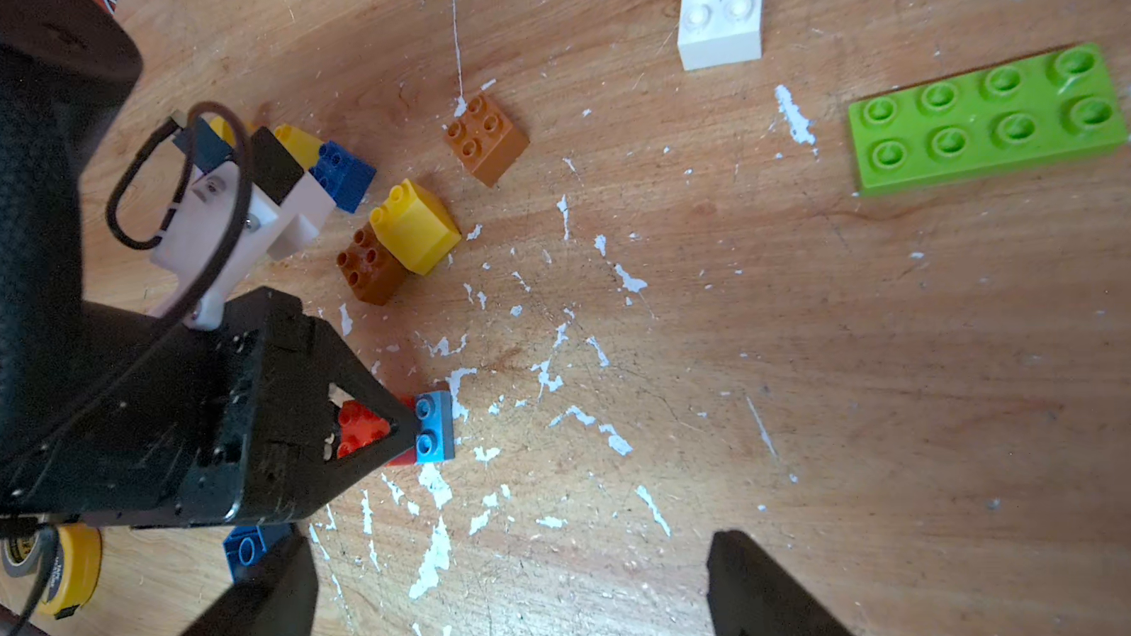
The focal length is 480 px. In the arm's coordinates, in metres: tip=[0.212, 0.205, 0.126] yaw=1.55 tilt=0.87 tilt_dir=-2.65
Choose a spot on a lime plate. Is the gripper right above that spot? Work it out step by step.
Lime plate: pixel (986, 119)
Spot straight below the gripper: (654, 494)
Offset right in the picture ≈ 0.119 m
Offset up in the picture ≈ 0.115 m
Picture right, in the arm's axes = (cos(yaw), sin(yaw)) = (cos(1.55), sin(1.55)) = (0.021, 1.000)
Picture up, in the arm's axes = (-sin(yaw), cos(yaw)) = (-1.000, 0.021)
Move = offset right · picture right + offset up · picture up = 0.119 · (0.021, 1.000) + 0.115 · (-1.000, 0.021) = (-0.113, 0.121) m
Goal = tip + move = (0.212, 0.205) + (-0.113, 0.121) = (0.099, 0.326) m
Distance to move = √((-0.113)² + 0.121²) = 0.166 m
Lined up (within 0.02 m)? 0.166 ≥ 0.02, so no
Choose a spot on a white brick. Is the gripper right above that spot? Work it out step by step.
White brick: pixel (720, 13)
Spot straight below the gripper: (654, 494)
Offset right in the picture ≈ 0.045 m
Offset up in the picture ≈ 0.179 m
Picture right, in the arm's axes = (cos(yaw), sin(yaw)) = (cos(1.55), sin(1.55)) = (0.021, 1.000)
Picture up, in the arm's axes = (-sin(yaw), cos(yaw)) = (-1.000, 0.021)
Move = offset right · picture right + offset up · picture up = 0.045 · (0.021, 1.000) + 0.179 · (-1.000, 0.021) = (-0.178, 0.049) m
Goal = tip + move = (0.212, 0.205) + (-0.178, 0.049) = (0.034, 0.254) m
Distance to move = √((-0.178)² + 0.049²) = 0.185 m
Lined up (within 0.02 m)? 0.185 ≥ 0.02, so no
